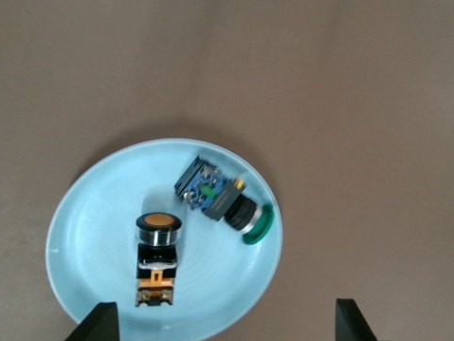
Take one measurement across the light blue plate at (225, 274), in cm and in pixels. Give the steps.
Real size ≈ 18.4 cm
Edges: (68, 191), (262, 293)
Apparent size = sqrt((262 - 68)^2 + (293 - 191)^2) = 219 px
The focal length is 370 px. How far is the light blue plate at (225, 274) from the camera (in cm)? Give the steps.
Depth = focal length * real size / apparent size = 370 * 18.4 / 219 = 31.1 cm
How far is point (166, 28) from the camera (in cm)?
26.7
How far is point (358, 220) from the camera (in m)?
0.365
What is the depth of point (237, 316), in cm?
33.4
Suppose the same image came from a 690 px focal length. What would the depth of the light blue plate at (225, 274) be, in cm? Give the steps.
Depth = focal length * real size / apparent size = 690 * 18.4 / 219 = 58.0 cm
